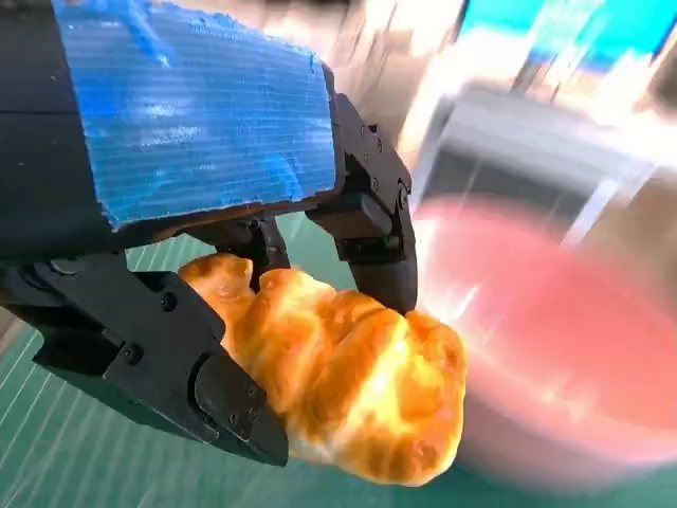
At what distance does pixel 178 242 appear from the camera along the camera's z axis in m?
0.40

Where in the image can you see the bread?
(349, 382)

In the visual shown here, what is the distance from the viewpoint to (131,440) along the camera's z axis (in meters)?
0.22

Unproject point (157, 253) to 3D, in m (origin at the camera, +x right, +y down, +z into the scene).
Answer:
(-0.163, -0.003, 0.375)

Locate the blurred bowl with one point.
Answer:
[561,329]

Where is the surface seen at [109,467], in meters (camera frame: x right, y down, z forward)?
(-0.116, 0.108, 0.210)

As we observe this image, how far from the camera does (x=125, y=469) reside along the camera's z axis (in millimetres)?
210

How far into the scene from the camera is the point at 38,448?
0.21m

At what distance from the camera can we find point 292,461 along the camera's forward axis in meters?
0.23

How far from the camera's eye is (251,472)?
0.22 meters

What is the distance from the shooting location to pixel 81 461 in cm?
20.9

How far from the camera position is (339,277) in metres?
0.41
